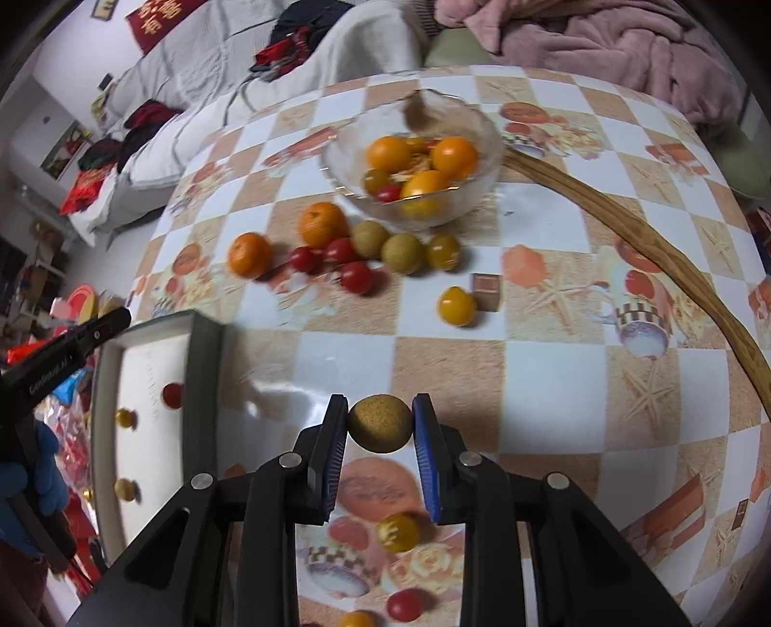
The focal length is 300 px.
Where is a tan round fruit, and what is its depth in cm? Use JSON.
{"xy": [403, 253], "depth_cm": 17.5}
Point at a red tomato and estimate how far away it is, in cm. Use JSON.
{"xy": [357, 275], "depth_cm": 18.2}
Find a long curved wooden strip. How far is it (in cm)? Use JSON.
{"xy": [592, 201], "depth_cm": 16.0}
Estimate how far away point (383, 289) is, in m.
0.19
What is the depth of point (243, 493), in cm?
6.4
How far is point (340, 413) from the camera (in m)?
0.10
